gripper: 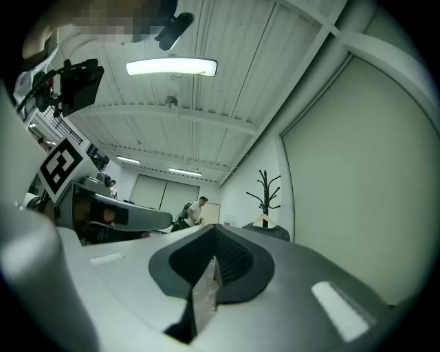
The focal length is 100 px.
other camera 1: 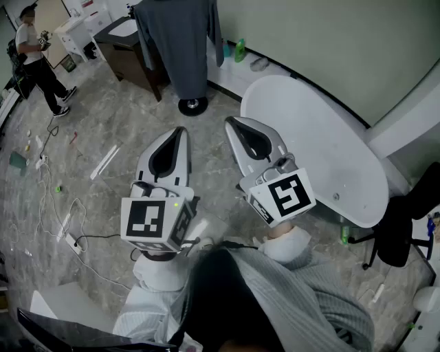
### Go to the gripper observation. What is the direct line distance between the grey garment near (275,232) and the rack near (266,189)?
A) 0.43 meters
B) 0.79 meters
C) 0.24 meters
A

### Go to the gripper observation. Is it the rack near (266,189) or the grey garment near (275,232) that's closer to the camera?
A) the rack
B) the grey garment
B

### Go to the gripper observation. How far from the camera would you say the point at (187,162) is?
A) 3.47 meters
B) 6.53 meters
A

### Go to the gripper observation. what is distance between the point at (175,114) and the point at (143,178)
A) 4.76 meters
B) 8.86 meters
A

